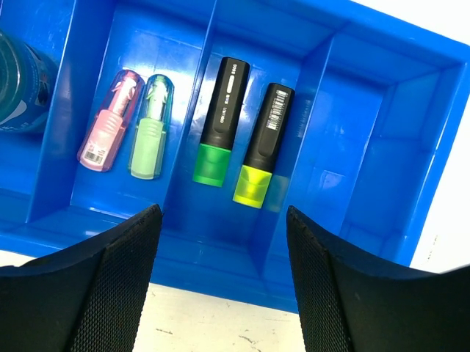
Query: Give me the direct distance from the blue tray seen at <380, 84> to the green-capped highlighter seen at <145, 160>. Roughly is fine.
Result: 22 centimetres
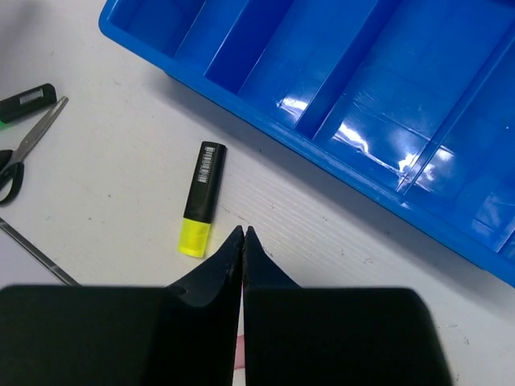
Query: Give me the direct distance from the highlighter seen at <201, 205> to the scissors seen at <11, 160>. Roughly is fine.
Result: 26 centimetres
